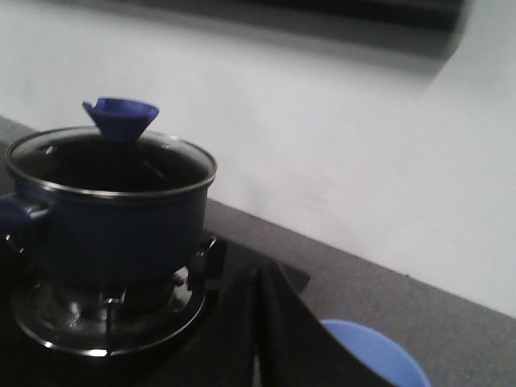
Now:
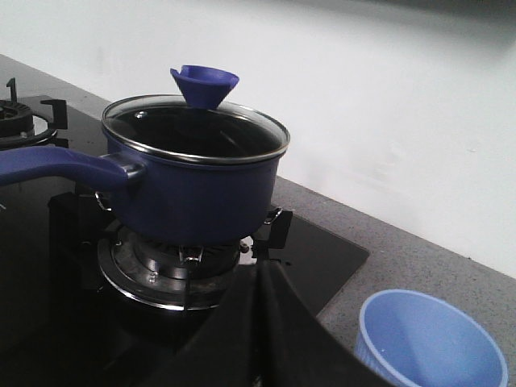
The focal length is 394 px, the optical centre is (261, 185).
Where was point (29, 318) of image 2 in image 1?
out of view
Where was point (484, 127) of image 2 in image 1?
[410, 148]
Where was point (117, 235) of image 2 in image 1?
[34, 277]
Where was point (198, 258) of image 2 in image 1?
[120, 298]
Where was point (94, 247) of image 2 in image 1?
[10, 293]
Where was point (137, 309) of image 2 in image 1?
[55, 361]
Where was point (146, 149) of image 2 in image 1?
[52, 188]
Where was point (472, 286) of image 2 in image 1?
[410, 303]
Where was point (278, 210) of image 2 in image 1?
[211, 240]
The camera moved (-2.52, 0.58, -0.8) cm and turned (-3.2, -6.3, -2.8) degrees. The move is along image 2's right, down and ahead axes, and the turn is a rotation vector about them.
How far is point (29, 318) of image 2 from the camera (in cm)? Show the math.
Same point in image 1: out of view, so can't triangulate
Depth ≈ 32.6 cm
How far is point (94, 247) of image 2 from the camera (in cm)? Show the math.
Same point in image 1: (10, 293)
Lens distortion: small
Without the rotation = (10, 293) rotated by (3.2, 6.3, 2.8) degrees = (66, 254)
Disparity in x = 66 − 94 = -28 px
Pixels from centre = 66 − 261 = -195 px
Depth = (focal length × move right − pixels from centre × move ahead) ÷ disparity = (394 × (-2.52) − (-195) × (-0.8)) ÷ (-28) = (-992.88 − 156) ÷ (-28) = -1148.88 ÷ (-28) = 41.0 cm
